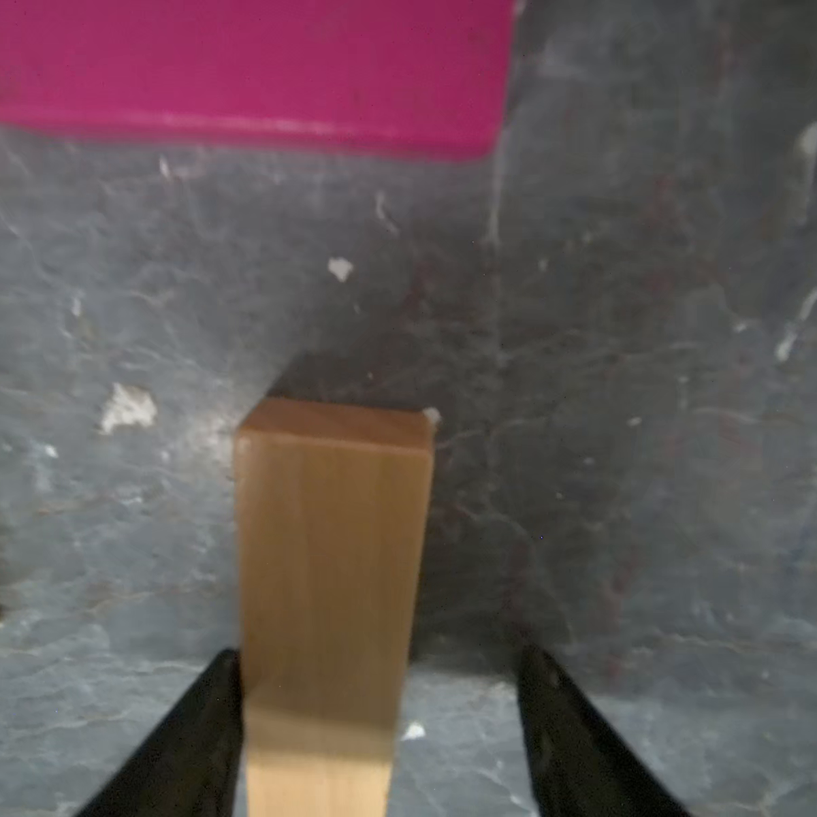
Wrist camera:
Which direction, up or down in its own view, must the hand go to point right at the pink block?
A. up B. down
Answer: A
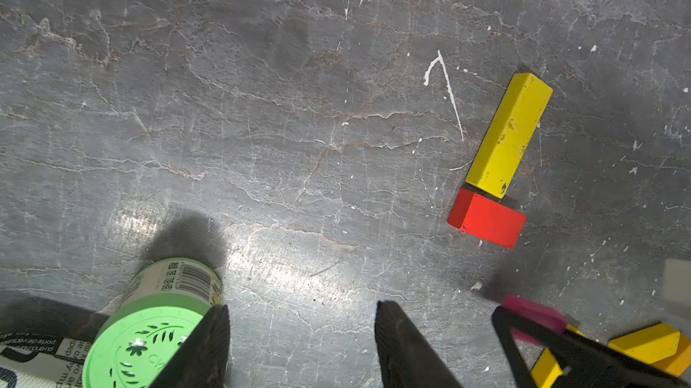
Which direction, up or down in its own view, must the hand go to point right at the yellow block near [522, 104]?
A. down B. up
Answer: B
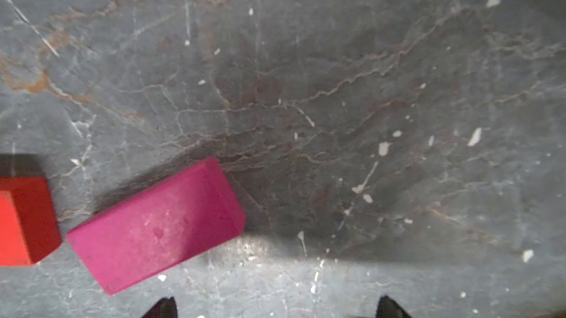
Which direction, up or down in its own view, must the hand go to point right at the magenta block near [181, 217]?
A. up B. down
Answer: A
